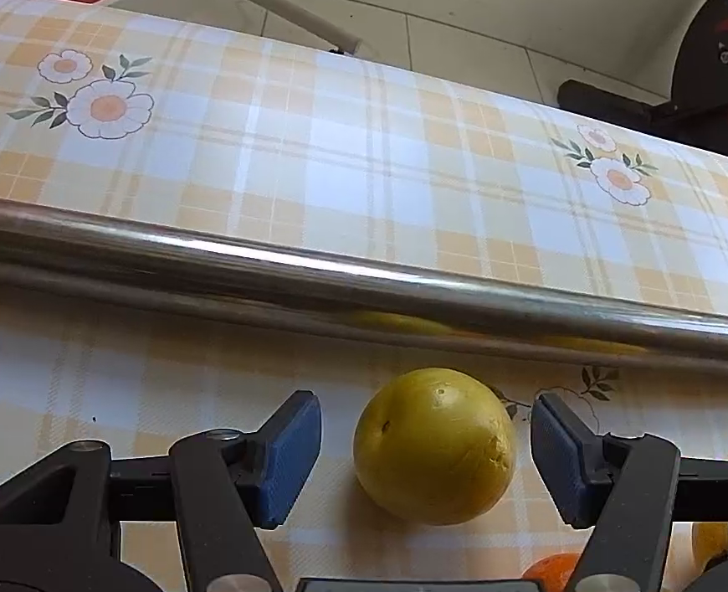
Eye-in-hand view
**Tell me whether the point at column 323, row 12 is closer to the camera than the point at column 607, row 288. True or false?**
false

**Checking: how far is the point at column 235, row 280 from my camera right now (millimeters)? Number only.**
190

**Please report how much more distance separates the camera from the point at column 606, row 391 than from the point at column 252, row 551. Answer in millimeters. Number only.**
164

